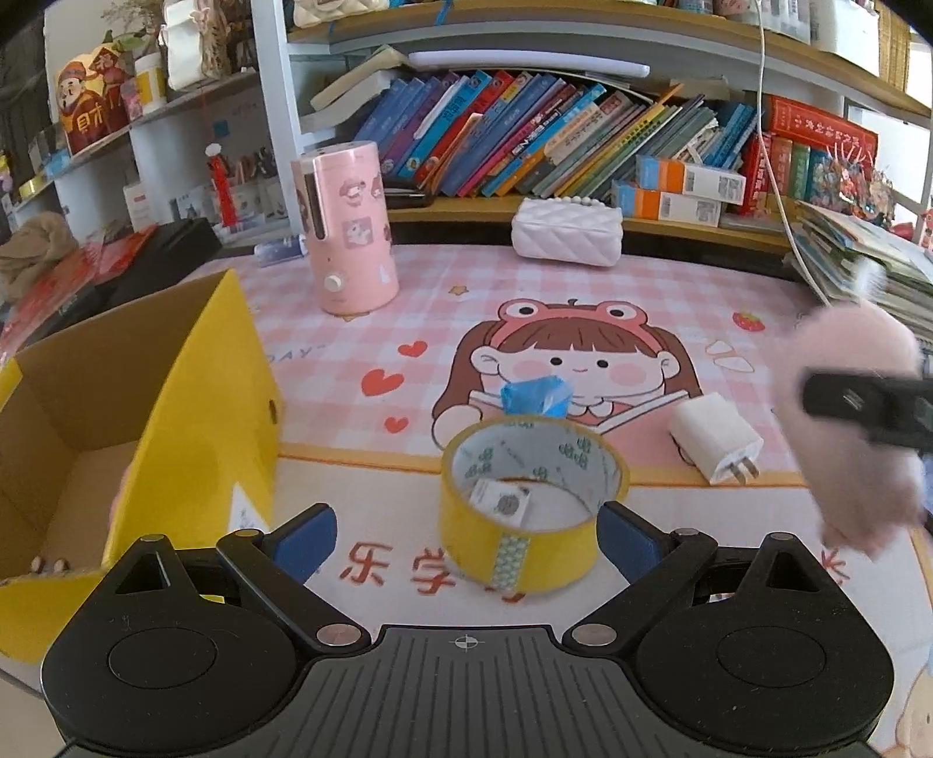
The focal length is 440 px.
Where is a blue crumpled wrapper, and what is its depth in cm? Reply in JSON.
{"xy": [534, 397], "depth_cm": 26.0}
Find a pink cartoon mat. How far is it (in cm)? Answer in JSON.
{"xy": [362, 327], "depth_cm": 39.6}
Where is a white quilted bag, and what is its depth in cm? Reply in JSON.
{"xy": [566, 231], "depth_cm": 43.6}
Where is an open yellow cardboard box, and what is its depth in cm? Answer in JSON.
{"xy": [199, 409], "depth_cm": 17.1}
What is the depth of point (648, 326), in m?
0.373
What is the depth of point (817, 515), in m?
0.205
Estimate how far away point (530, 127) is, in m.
0.497
